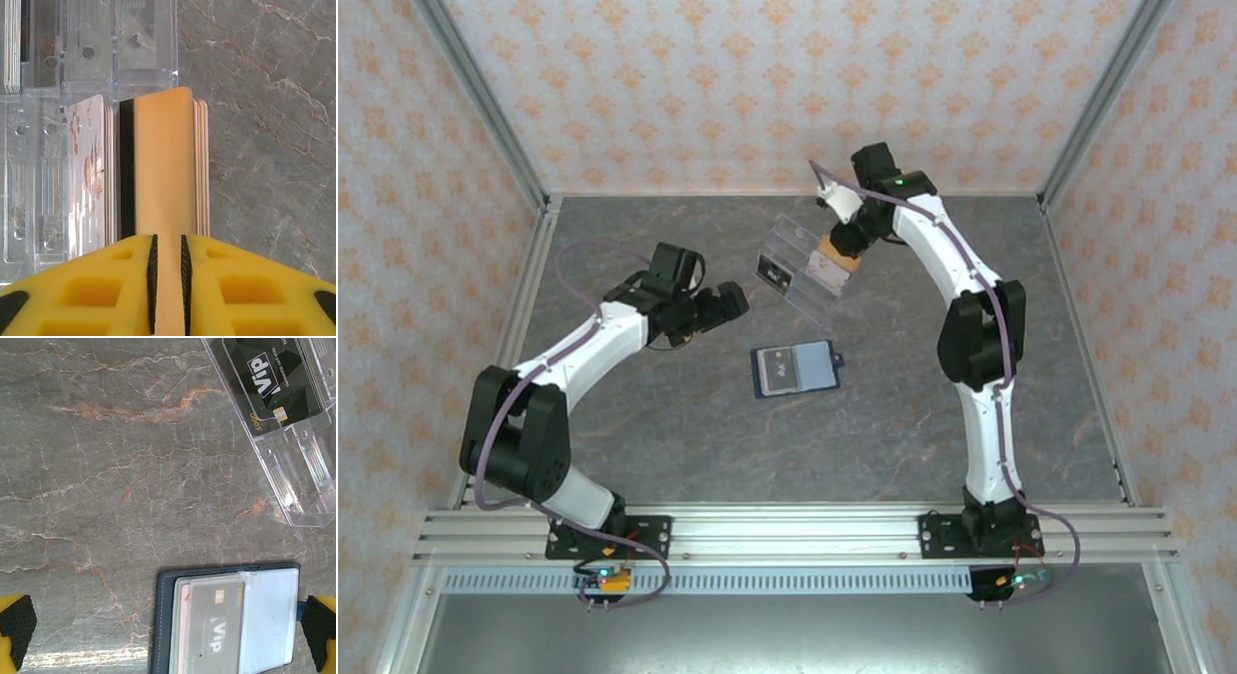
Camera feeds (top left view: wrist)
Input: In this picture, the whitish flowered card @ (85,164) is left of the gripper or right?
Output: left
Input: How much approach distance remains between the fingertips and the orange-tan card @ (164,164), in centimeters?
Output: around 2.8 centimeters
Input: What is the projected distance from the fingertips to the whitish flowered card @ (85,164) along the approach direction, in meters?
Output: around 0.053 meters
